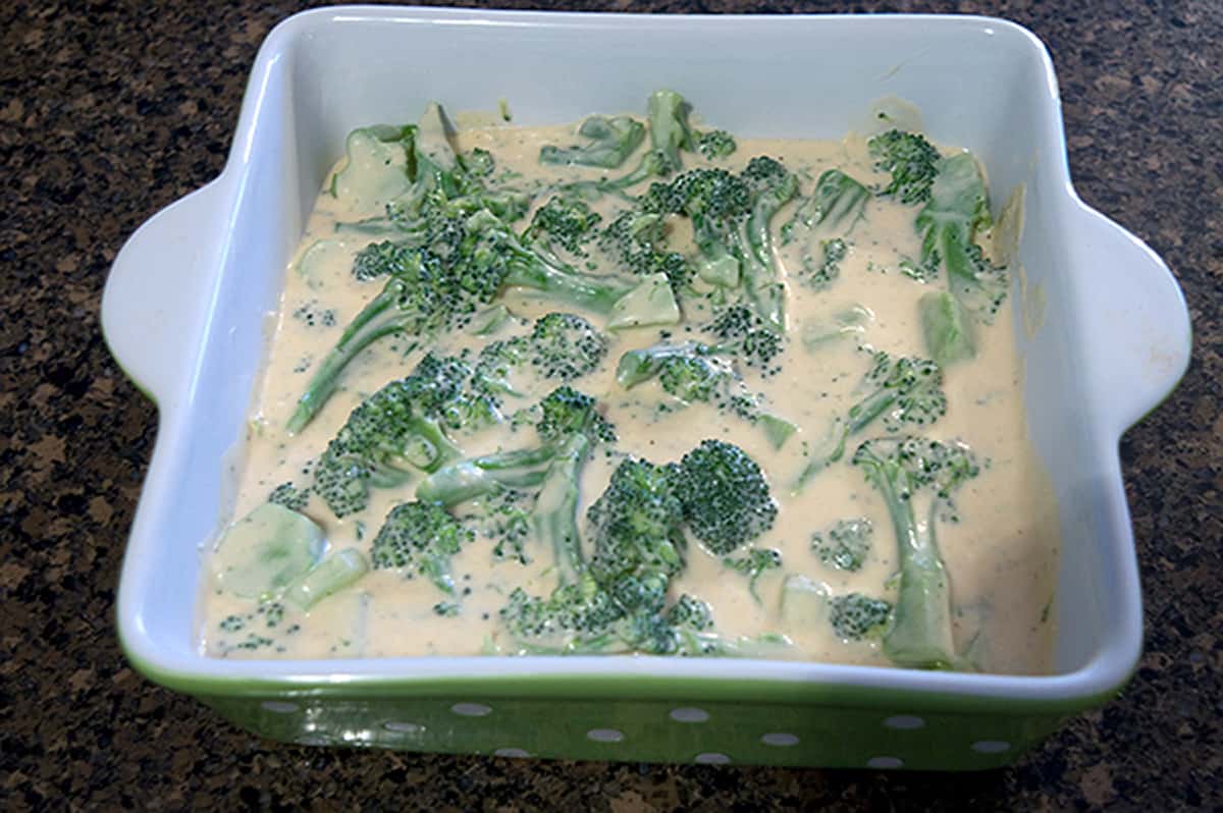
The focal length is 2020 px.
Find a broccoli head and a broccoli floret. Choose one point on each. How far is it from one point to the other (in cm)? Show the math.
Broccoli head: at (402, 433), depth ≈ 50.2 cm
Broccoli floret: at (913, 530), depth ≈ 48.9 cm
Gap in the image plane ≈ 12.8 cm
Depth gap = 50.2 − 48.9 = 1.3 cm
Distance = √(gap in the image plane² + depth gap²) = √(12.8² + 1.3²) = 12.9 cm
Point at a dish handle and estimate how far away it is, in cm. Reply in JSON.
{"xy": [1129, 319], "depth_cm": 48.6}
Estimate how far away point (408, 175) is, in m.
0.574
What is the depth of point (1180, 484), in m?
0.542
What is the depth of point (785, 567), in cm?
48.2
